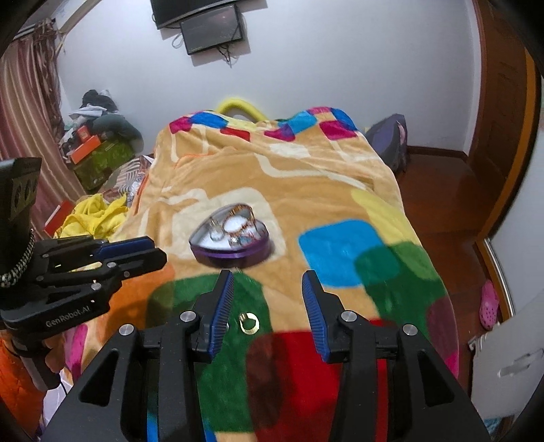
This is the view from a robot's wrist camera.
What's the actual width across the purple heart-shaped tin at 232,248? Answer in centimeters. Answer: That'd be about 9.7 cm.
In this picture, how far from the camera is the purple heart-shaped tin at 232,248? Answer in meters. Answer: Roughly 0.234 m from the viewpoint.
